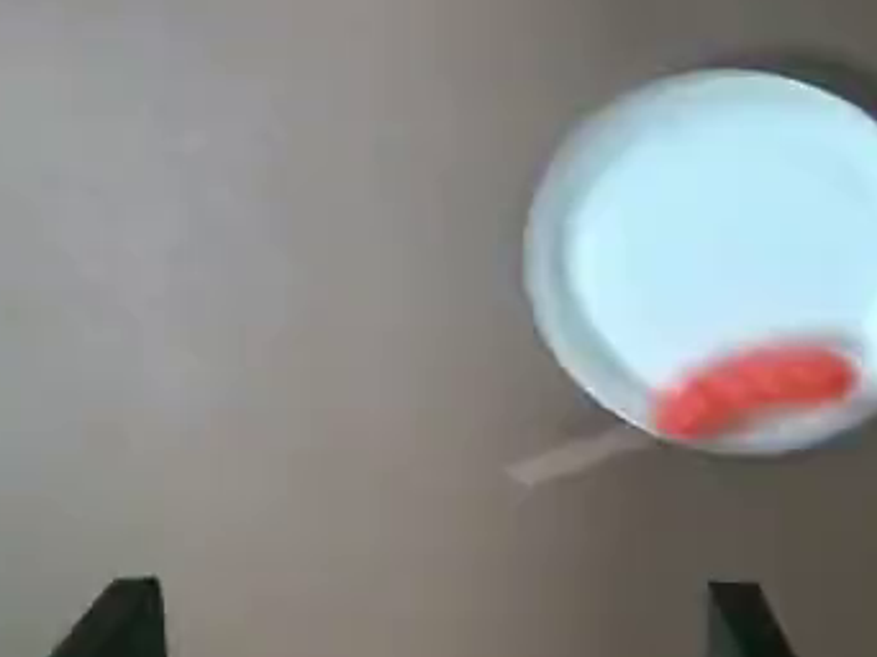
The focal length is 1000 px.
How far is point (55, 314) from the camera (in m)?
0.560
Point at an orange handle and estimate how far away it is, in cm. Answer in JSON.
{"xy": [785, 378], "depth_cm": 46.3}
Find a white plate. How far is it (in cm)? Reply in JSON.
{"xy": [734, 211], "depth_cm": 46.2}
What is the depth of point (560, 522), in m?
0.539
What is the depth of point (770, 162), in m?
0.451
